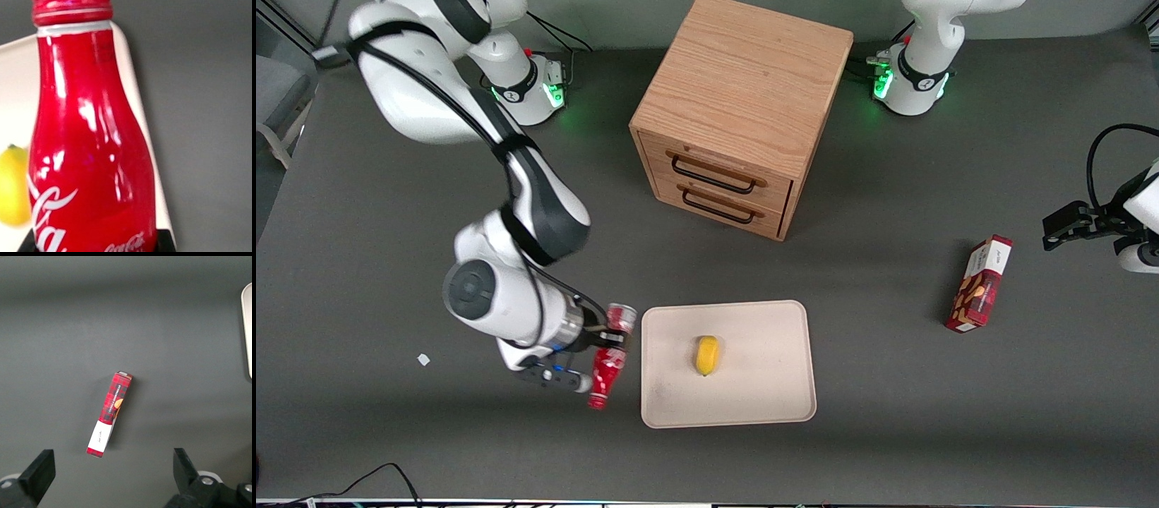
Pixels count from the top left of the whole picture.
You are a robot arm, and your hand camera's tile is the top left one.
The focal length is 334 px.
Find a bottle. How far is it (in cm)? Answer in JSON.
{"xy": [87, 173], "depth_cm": 11.3}
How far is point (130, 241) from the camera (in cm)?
12.1
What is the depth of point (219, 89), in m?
0.31
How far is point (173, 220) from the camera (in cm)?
33.6
